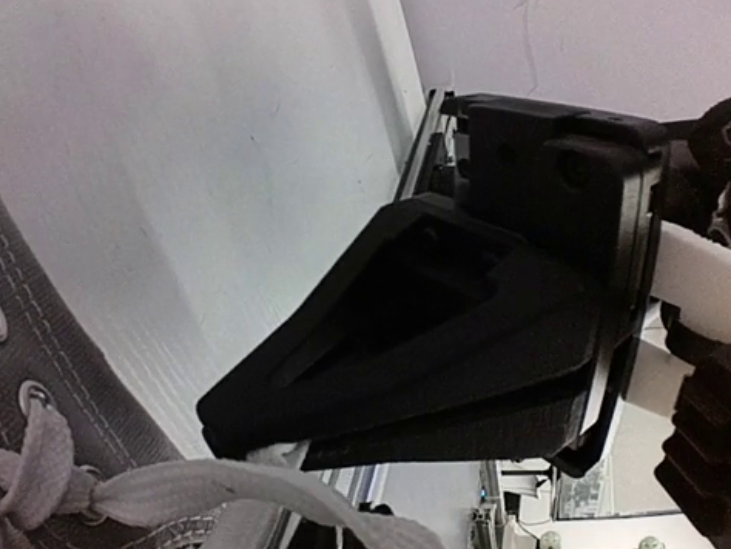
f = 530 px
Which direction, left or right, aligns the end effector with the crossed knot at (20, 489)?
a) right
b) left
b
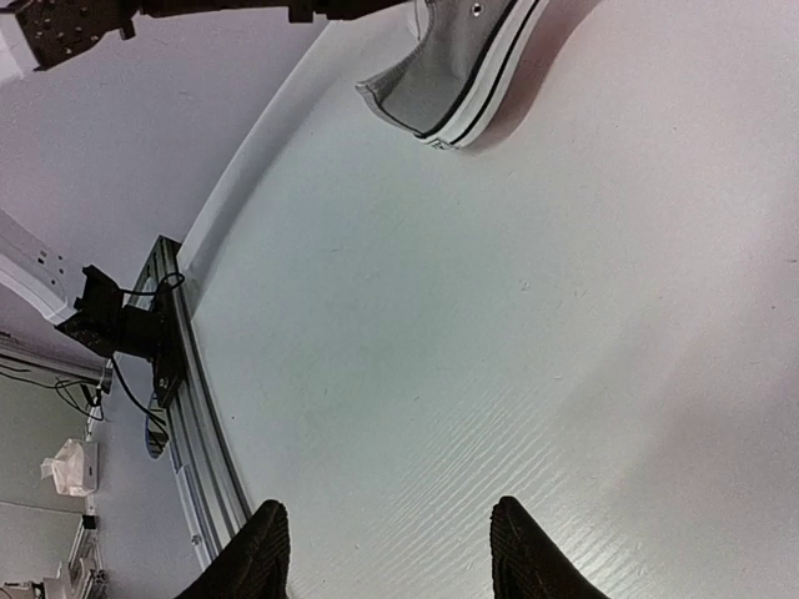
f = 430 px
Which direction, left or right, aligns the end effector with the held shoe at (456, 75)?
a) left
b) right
b
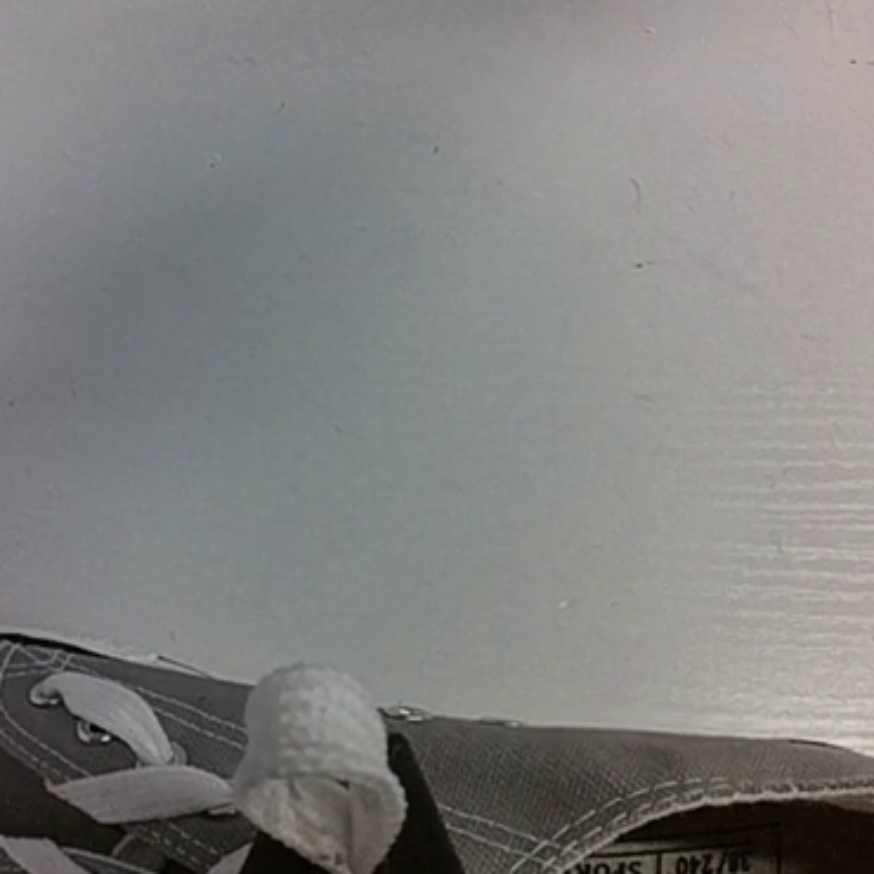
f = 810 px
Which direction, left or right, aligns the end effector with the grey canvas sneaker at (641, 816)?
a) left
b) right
b
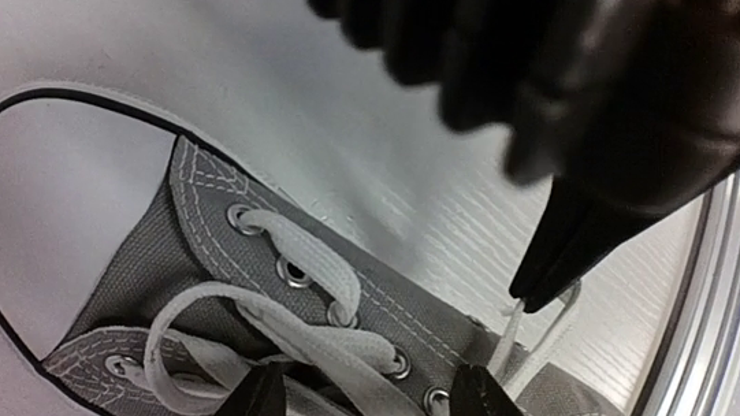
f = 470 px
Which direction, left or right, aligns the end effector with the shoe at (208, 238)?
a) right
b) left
b
